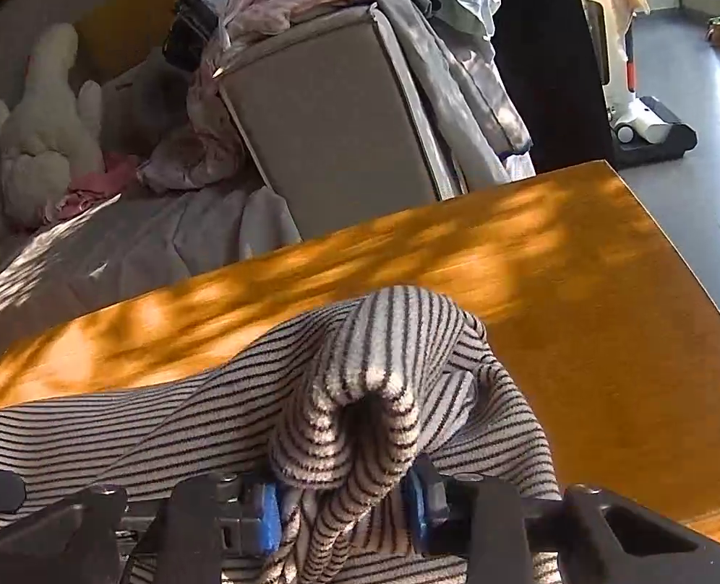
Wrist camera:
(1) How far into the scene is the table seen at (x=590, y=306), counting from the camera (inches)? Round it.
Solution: approx. 9 in
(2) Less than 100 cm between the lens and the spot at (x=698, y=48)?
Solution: nope
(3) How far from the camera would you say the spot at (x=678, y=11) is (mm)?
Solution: approx. 2768 mm
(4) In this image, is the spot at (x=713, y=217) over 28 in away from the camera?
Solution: yep
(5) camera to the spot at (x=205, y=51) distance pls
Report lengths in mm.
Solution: approx. 727 mm
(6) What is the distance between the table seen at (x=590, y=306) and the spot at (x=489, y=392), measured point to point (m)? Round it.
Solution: approx. 0.11 m
